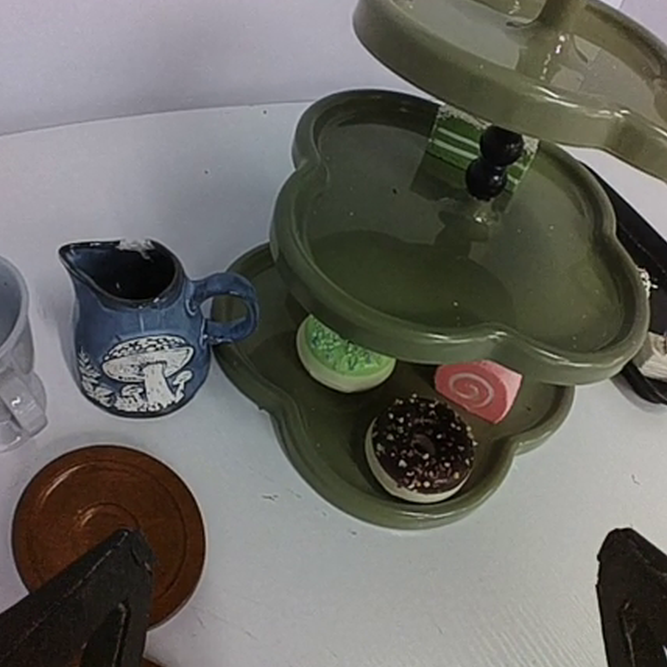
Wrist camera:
| the pink roll @ (483,387) horizontal side vs hand | Right. |
| fingertips to the pink roll @ (483,387) along approach axis | 23.0 centimetres. |
